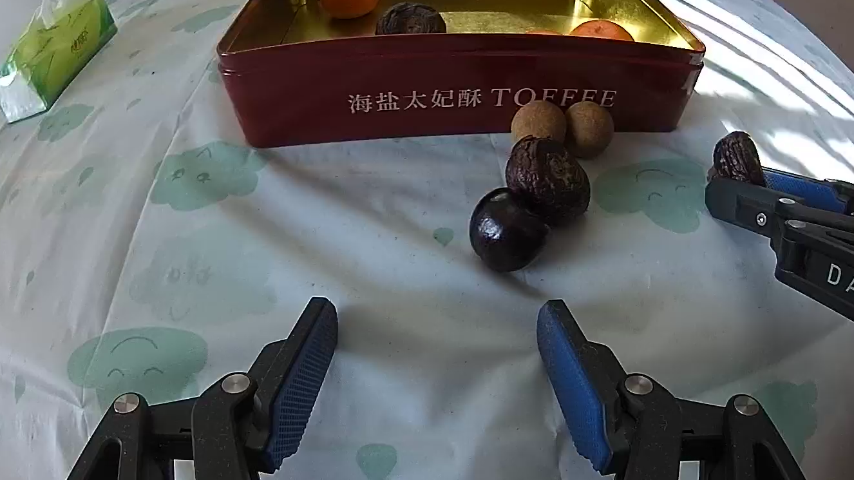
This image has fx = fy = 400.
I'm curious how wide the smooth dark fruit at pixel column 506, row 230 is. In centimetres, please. 2.4 cm
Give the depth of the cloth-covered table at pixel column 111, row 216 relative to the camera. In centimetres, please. Its depth is about 14.6 cm.
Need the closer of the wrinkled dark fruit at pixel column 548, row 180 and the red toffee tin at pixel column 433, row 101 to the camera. It looks like the wrinkled dark fruit is nearer.
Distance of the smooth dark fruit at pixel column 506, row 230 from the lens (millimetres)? Depth: 125 mm.
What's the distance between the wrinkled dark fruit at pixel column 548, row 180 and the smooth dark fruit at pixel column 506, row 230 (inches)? Approximately 1.0 in.
